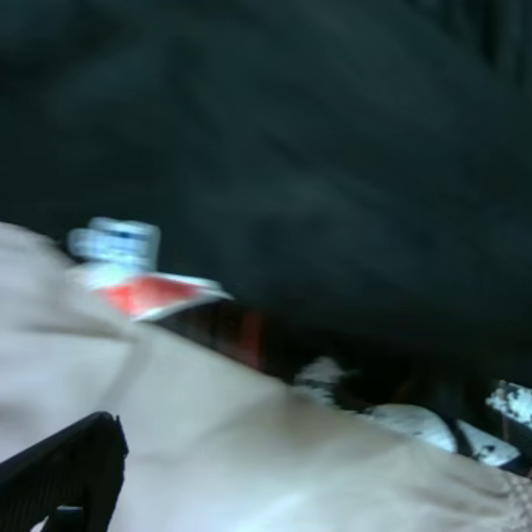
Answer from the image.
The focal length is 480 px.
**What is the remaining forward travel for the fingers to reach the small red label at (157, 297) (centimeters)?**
6.6

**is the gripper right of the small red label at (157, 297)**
Yes.

